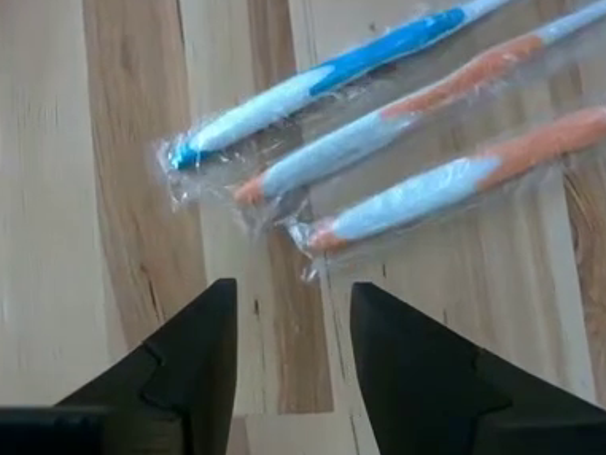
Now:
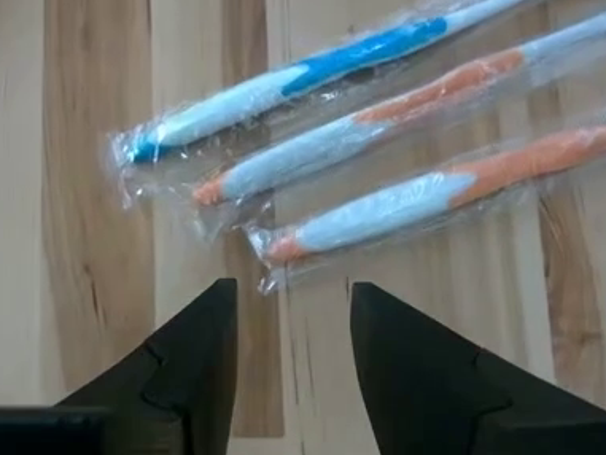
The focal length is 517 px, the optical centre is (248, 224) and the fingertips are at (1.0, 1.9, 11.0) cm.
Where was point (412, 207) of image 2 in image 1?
[441, 193]
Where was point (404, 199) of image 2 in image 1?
[433, 186]
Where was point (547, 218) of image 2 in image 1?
[574, 193]
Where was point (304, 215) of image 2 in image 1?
[339, 207]
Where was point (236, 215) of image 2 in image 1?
[276, 211]
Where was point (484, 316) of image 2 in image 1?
[516, 290]
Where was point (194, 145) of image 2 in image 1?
[232, 148]
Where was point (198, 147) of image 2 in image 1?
[235, 150]
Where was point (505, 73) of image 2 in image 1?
[524, 58]
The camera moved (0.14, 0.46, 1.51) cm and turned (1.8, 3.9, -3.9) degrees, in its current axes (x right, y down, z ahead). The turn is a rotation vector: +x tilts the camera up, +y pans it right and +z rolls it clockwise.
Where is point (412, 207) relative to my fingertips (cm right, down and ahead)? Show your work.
Match in image 1: (441, 193)
Lens distortion: small
Without the rotation = (441, 193) rotated by (-1.8, -3.9, 3.9) degrees = (403, 221)
Shift in y = 221 - 207 = 14 px
Pixels from centre = 221 - 224 = -3 px
Depth = (focal length * move down - pixels from centre * move ahead) / shift = (517 * 0.46 - (-3) * 1.51) / 14 = (237.82 - (-4.53)) / 14 = 242.35 / 14 = 17.3 cm
Right of the camera = (x - centre x) * depth / focal length = (412 - 248) * 17.3 / 517 = 5.5 cm
Down from the camera = (y - centre y) * depth / focal length = (207 - 224) * 17.3 / 517 = -0.6 cm
Offset = (right, down, depth) - fingertips = (5.5, -0.6, 17.3) - (1.0, 1.9, 11.0) = (4.5, -2.5, 6.3) cm
If I closed now, would that point be between the fingertips? no
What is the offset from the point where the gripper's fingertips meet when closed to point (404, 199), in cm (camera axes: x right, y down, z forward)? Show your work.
Match in image 1: (433, 186)
Lens distortion: small
Without the rotation = (433, 186) rotated by (-1.8, -3.9, 3.9) degrees = (396, 214)
Shift in y = 214 - 199 = 15 px
Pixels from centre = 214 - 224 = -10 px
Depth = (focal length * move down - pixels from centre * move ahead) / shift = (517 * 0.46 - (-10) * 1.51) / 15 = (237.82 - (-15.1)) / 15 = 252.92 / 15 = 16.9 cm
Right of the camera = (x - centre x) * depth / focal length = (404 - 248) * 16.9 / 517 = 5.1 cm
Down from the camera = (y - centre y) * depth / focal length = (199 - 224) * 16.9 / 517 = -0.8 cm
Offset = (right, down, depth) - fingertips = (5.1, -0.8, 16.9) - (1.0, 1.9, 11.0) = (4.1, -2.7, 5.9) cm
If I closed now, would that point be between the fingertips? no
